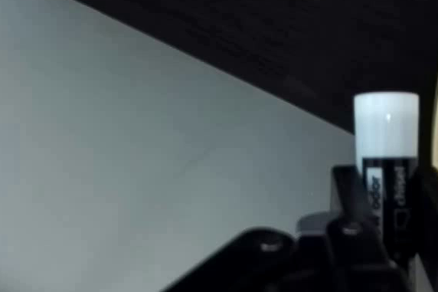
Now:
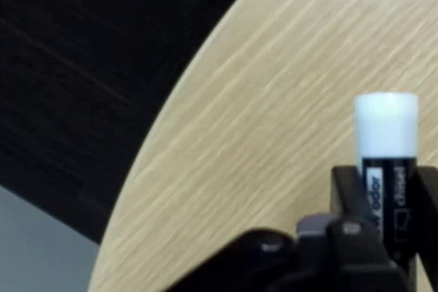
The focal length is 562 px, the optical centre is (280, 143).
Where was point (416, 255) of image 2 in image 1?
on the gripper
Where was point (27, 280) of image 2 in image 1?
[278, 140]
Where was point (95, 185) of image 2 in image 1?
[300, 69]
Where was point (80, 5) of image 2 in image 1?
out of view
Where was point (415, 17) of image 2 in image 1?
out of view
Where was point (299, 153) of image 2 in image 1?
out of view
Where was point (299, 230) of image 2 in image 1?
on the gripper
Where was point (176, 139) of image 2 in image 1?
out of view
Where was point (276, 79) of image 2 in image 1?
out of view
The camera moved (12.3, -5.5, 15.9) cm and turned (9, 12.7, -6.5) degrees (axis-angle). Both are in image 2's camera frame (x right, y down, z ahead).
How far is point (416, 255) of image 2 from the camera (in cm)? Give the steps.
Match in image 1: it moves with the camera, so can't triangulate
Depth: about 15.6 cm
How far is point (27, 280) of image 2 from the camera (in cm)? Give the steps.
Match in image 1: (278, 140)
Lens distortion: small
With the camera's turn undone = (278, 140) rotated by (-9, -12.7, 6.5) degrees = (146, 223)
Parallax in x = 146 - 27 = 119 px
Pixels from centre = 146 - 280 = -134 px
Depth = (focal length * move right - pixels from centre * move ahead) / parallax = (562 * 12.3 - (-134) * 15.9) / 119 = (6912.6 - (-2130.6)) / 119 = 9043.2 / 119 = 76.0 cm
